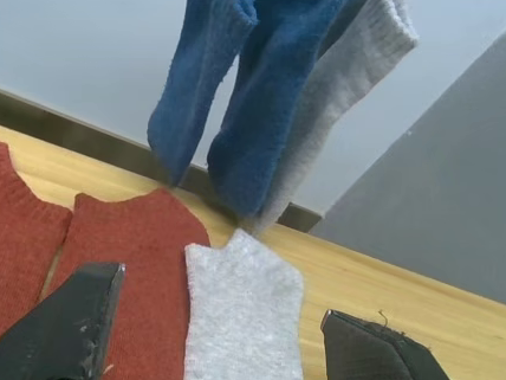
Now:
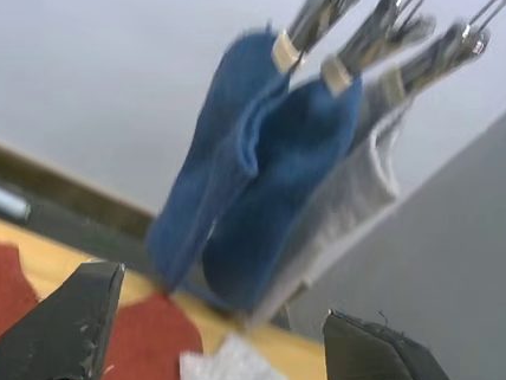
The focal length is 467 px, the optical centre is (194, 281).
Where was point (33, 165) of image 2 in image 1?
[31, 108]
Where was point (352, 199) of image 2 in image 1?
[365, 57]
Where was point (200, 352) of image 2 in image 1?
[207, 244]
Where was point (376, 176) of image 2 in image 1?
[391, 19]
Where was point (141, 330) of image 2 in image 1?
[144, 227]
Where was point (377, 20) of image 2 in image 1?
out of view
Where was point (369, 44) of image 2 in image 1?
out of view
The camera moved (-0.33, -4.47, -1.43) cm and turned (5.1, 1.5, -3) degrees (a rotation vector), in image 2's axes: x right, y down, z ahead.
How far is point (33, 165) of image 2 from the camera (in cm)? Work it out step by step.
Same point in image 1: (31, 108)
Lens distortion: small
Without the rotation = (31, 108) rotated by (-5.1, -1.5, 3) degrees = (30, 144)
Disparity in y = 144 - 165 = -21 px
Pixels from centre = 144 - 281 = -137 px
Depth = (focal length × move down - pixels from centre × move ahead) / disparity = (467 × (-4.47) - (-137) × (-1.43)) / (-21) = (-2087.49 - 195.91) / (-21) = -2283.4 / (-21) = 108.7 cm
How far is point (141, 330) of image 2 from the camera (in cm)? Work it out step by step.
Same point in image 1: (144, 227)
Lens distortion: small
Without the rotation = (144, 227) rotated by (-5.1, -1.5, 3) degrees = (134, 266)
Disparity in y = 266 - 330 = -64 px
Pixels from centre = 266 - 281 = -15 px
Depth = (focal length × move down - pixels from centre × move ahead) / disparity = (467 × (-4.47) - (-15) × (-1.43)) / (-64) = (-2087.49 - 21.45) / (-64) = -2108.94 / (-64) = 33.0 cm
